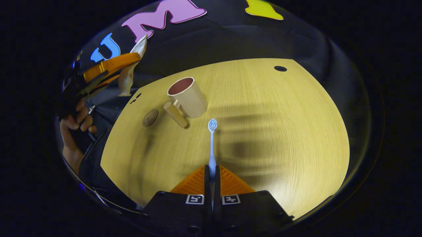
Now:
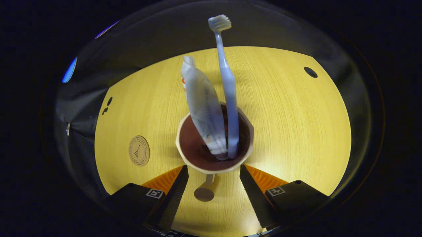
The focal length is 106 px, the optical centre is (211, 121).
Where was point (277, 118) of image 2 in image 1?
[234, 93]
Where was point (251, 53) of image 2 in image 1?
[233, 64]
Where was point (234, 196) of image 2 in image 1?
[194, 141]
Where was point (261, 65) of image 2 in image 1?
[236, 69]
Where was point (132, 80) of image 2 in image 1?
[158, 83]
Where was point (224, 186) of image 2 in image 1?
[189, 133]
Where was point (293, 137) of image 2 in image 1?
[246, 103]
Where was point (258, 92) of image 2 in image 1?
[226, 82]
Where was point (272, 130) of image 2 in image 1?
[228, 99]
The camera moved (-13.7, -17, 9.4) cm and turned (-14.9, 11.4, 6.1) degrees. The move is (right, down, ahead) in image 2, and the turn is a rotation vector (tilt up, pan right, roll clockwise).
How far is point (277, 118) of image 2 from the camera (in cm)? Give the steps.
Match in image 1: (234, 93)
Lens distortion: too large to triangulate
Depth ≈ 18.7 cm
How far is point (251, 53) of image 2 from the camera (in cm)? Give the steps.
Match in image 1: (233, 64)
Lens distortion: too large to triangulate
Depth ≈ 25.3 cm
